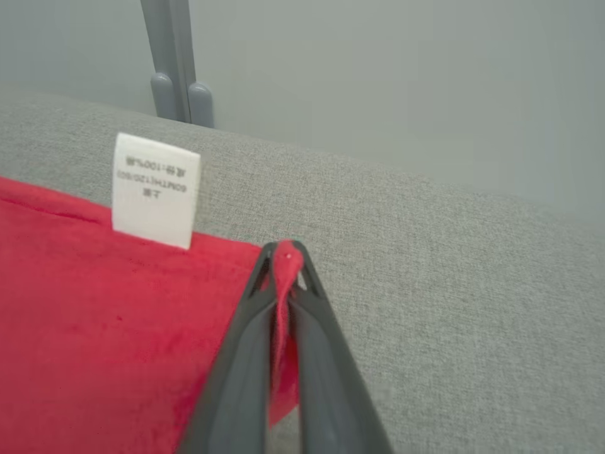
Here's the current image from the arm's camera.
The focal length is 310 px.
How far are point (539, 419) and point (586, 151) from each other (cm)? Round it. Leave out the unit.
50

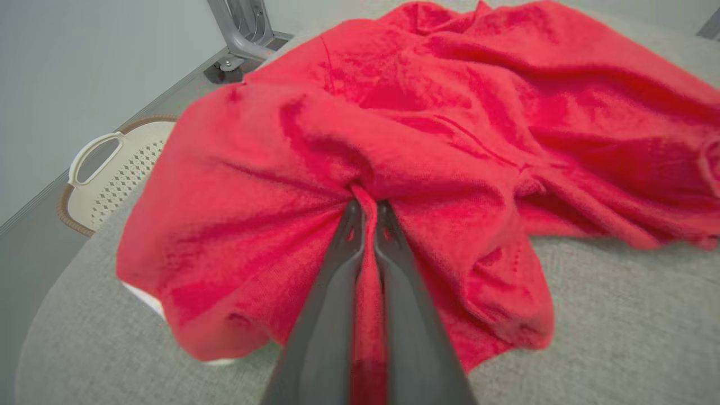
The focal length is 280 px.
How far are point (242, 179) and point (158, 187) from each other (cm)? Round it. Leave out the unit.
5

